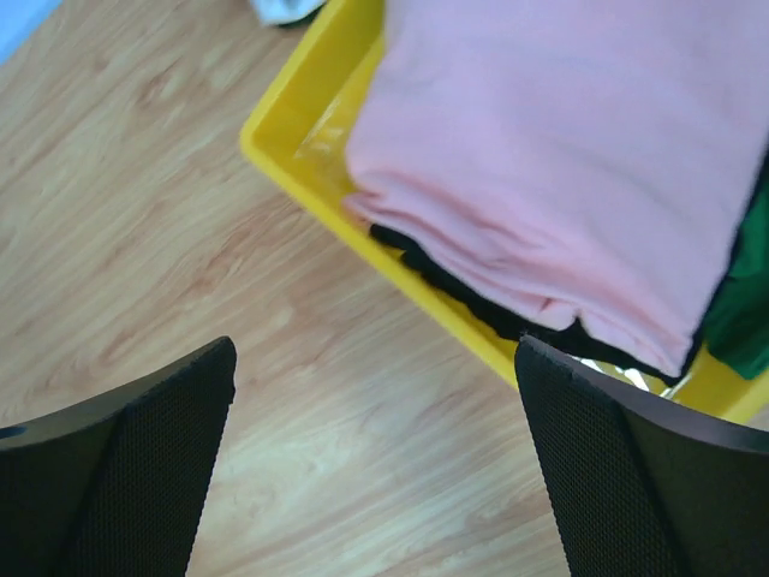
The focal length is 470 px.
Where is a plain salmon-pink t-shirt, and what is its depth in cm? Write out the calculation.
Pixel: (565, 158)
Edges: (370, 89), (749, 196)
Span in pixels = √((749 - 370)² + (196 - 89)²) = 394 px
Actual span ≈ 23.6 cm
Distance from the camera = focal length · actual span / span in pixels = 470 · 23.6 / 394 = 28.2 cm
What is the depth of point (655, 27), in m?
0.250
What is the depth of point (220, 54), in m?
0.422
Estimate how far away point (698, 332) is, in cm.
27.0
